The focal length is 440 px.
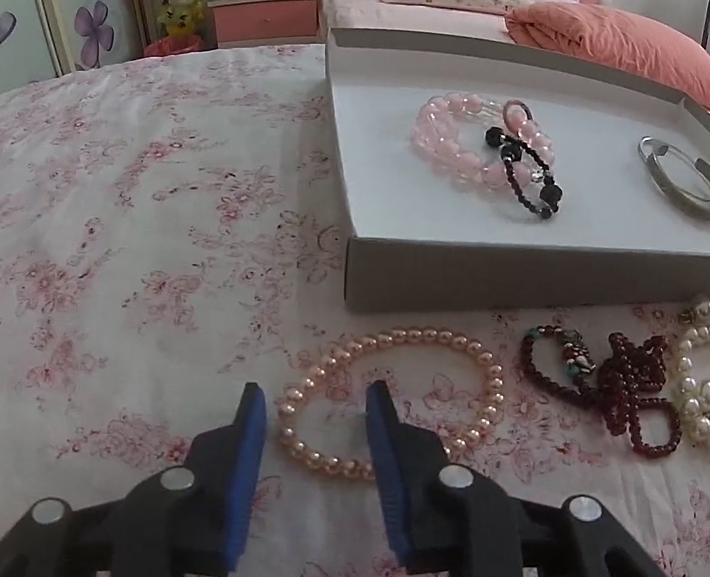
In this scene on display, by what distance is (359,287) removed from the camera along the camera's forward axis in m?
0.138

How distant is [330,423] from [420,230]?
88 millimetres

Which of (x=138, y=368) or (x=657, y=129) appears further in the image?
(x=657, y=129)

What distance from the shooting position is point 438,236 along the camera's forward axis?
0.572 feet

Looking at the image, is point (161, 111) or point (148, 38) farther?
point (148, 38)

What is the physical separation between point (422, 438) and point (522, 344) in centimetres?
7.3

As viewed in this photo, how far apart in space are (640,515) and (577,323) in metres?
0.077

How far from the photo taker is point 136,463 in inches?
4.31

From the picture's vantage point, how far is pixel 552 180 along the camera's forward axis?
0.190 m

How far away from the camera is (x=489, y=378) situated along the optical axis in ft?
0.447

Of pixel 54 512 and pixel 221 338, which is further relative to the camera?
pixel 221 338

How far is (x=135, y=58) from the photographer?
1.658 m

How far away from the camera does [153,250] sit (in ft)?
0.536

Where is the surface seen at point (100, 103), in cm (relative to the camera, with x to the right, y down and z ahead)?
(-17.9, -13.4, 25.3)

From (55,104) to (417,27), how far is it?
1.272 meters

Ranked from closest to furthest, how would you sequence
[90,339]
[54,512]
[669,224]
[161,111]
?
[54,512]
[90,339]
[669,224]
[161,111]

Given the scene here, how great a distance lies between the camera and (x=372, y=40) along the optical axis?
25.9cm

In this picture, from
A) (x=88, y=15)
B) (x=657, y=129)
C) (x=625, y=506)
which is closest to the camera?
(x=625, y=506)

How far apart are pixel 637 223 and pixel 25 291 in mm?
296

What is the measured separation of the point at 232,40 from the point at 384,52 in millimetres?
1677

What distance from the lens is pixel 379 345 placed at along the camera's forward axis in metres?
0.142

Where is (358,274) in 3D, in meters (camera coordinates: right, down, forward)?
(0.001, -0.004, 0.133)

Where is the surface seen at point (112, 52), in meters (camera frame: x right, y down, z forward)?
(-0.983, -0.993, 1.404)
